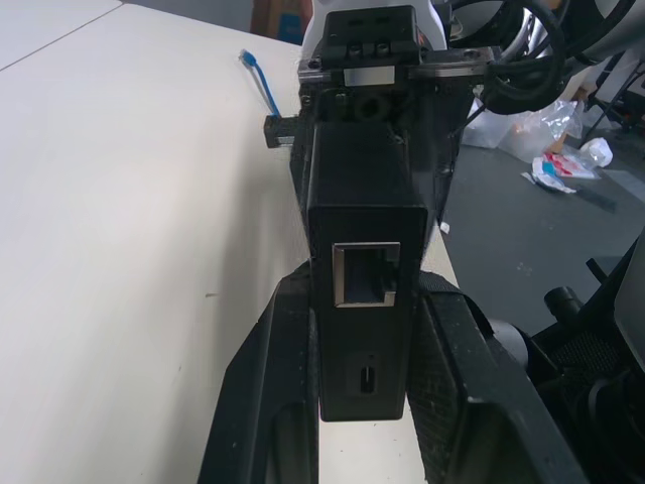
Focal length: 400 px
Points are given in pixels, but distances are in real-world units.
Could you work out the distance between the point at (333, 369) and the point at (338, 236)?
I get 30 millimetres.

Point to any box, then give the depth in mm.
(363, 221), 68 millimetres

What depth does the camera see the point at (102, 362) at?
Close to 183 millimetres.

